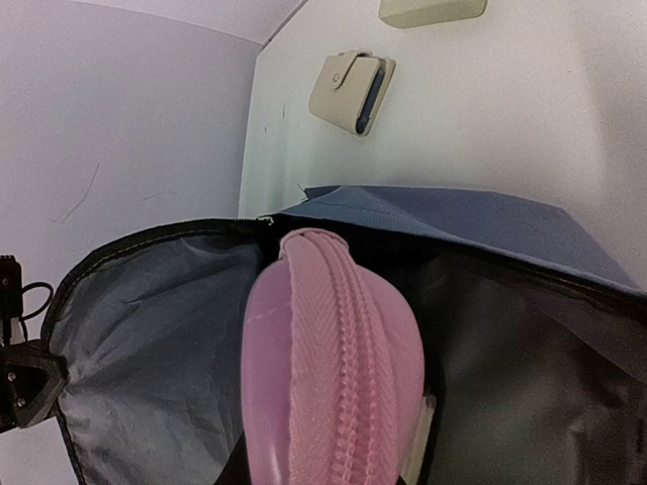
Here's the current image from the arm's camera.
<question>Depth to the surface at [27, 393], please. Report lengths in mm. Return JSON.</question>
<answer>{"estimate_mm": 179}</answer>
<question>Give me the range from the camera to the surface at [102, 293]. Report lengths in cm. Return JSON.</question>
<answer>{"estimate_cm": 19.2}</answer>
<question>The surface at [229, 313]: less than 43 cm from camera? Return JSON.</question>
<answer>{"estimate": true}</answer>
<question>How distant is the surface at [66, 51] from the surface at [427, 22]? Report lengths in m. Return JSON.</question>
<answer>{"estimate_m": 0.602}</answer>
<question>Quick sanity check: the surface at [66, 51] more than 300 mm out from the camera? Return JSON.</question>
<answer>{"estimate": true}</answer>
